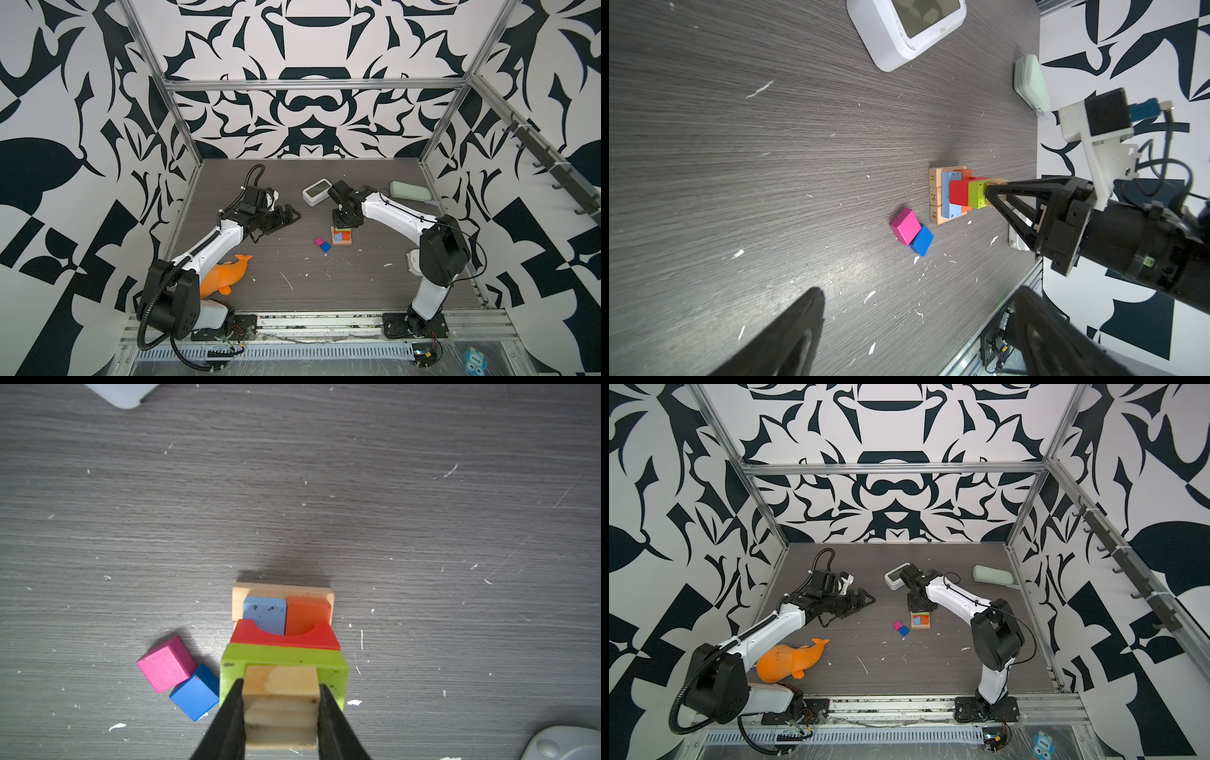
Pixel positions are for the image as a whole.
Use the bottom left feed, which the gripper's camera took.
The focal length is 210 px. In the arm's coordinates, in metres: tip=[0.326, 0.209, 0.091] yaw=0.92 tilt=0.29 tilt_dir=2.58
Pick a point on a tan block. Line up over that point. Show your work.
Tan block: at (281, 709)
Where the gripper would land: (287, 693)
Offset right in the image ≈ -0.002 m
Offset up in the image ≈ 0.002 m
Image right, in the arm's axes = (cos(yaw), sin(yaw)) = (cos(0.92), sin(0.92)) = (0.606, 0.796)
Image up, in the arm's axes = (-sin(yaw), cos(yaw)) = (-0.796, 0.606)
Move = offset right × image right + offset up × image up = -0.002 × (0.606, 0.796) + 0.002 × (-0.796, 0.606) = (-0.003, 0.000) m
Goal = tip + move = (0.326, 0.209) + (-0.003, 0.000) = (0.323, 0.209) m
Length of the move = √((-0.003)² + 0.000²) = 0.003 m
Lined up already (within 0.02 m)? 0.003 < 0.02, so yes
